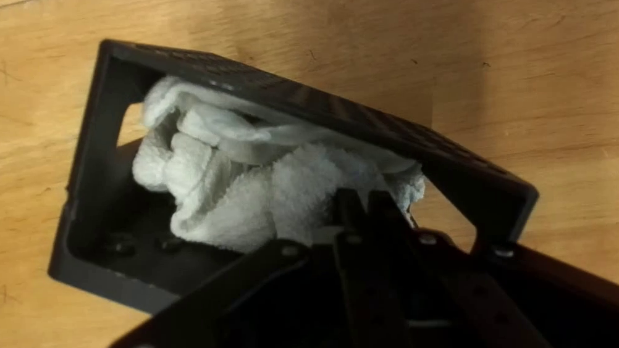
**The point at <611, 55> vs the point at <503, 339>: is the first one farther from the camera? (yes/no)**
yes

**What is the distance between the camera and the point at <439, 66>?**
about 0.26 m

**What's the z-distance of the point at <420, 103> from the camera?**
about 0.26 m

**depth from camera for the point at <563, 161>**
about 0.27 m

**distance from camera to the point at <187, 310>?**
about 0.10 m

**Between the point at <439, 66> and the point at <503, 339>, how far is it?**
about 0.20 m

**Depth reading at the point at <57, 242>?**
about 0.14 m

